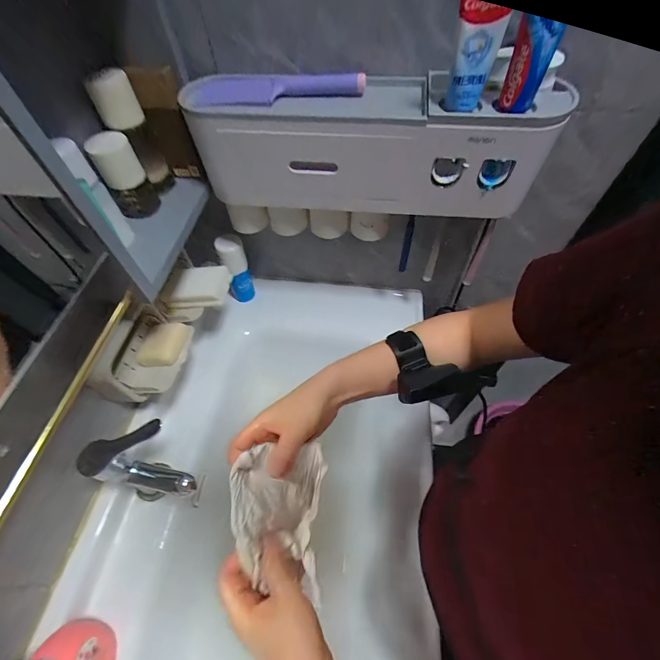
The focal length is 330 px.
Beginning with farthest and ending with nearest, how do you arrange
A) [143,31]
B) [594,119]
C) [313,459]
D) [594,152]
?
[594,152], [594,119], [143,31], [313,459]

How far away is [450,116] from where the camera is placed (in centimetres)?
36.6

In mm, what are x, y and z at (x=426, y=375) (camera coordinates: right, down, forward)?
(108, 51, 370)

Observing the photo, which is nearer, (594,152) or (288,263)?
(594,152)

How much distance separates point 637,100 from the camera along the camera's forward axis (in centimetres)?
42.1

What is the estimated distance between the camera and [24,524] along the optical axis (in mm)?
441

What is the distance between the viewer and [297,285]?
0.789 m

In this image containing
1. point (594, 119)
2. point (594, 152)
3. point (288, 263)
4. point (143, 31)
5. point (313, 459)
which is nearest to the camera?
point (313, 459)

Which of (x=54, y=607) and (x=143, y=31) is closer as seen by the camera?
(x=143, y=31)

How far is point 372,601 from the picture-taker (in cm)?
50.5

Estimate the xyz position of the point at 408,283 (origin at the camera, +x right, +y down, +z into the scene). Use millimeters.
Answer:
(180, -106, 757)

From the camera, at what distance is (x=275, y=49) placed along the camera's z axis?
41.4cm

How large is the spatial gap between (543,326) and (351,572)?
0.479m

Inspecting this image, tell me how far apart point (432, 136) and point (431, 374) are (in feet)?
0.894

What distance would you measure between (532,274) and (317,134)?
0.290 meters

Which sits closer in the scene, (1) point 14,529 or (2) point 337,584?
(1) point 14,529

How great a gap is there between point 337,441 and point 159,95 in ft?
1.961

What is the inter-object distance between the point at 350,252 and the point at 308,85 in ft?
0.983

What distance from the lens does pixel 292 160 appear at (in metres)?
0.435

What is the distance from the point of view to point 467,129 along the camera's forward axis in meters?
0.373

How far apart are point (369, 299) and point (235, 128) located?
445 millimetres

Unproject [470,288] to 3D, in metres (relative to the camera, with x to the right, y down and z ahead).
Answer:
(0.298, -0.089, 0.704)

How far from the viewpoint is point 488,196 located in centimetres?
44.4
